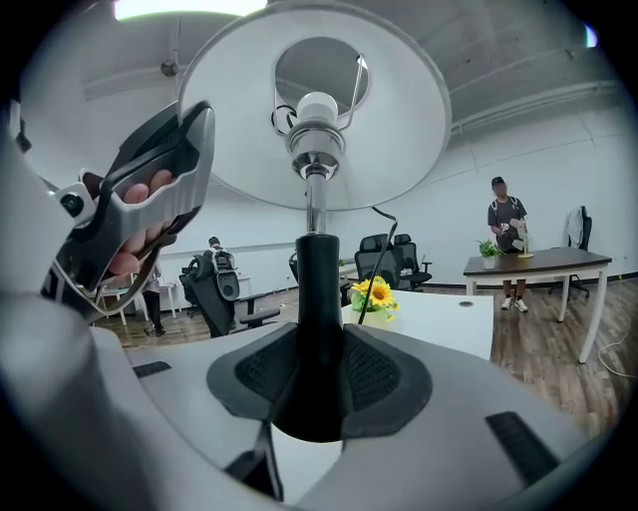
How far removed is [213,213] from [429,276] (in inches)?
204.18

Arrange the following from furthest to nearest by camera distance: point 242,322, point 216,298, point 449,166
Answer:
point 449,166 → point 216,298 → point 242,322

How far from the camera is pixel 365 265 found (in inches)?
62.90

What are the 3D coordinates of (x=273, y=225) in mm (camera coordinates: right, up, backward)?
(-1458, 827, -4482)

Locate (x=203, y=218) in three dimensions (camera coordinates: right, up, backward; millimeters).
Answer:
(-3223, 932, -3492)

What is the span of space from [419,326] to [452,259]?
2949mm

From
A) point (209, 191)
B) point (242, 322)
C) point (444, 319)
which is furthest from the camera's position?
point (209, 191)

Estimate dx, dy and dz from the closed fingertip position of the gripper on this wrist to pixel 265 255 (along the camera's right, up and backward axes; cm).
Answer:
(-163.5, -3.7, -420.9)

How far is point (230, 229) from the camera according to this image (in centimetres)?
385.5

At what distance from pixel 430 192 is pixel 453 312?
312.1 centimetres

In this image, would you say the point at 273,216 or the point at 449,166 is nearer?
the point at 449,166

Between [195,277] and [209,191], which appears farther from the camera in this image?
[209,191]

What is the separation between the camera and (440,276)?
258.4cm

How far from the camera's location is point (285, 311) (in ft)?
9.274

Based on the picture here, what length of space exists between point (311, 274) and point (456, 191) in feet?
11.409

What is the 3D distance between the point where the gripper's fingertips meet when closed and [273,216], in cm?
477.7

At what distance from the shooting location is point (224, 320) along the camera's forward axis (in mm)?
970

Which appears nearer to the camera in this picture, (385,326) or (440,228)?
(385,326)

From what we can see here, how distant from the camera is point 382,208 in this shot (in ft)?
11.780

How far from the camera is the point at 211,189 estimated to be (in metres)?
3.610

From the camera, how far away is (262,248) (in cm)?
428.7

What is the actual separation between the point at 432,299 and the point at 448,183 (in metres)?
2.971

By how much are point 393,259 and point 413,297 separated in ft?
2.609

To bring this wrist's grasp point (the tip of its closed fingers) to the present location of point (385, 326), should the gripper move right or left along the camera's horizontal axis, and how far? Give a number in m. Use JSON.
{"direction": "right", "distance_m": 0.225}

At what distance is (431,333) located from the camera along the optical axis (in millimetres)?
368

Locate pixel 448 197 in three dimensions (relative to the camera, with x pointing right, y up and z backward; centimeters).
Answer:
(245.0, 105.8, -231.2)

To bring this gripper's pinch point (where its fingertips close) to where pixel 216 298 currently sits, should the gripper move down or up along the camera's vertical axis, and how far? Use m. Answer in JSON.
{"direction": "down", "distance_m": 0.318}
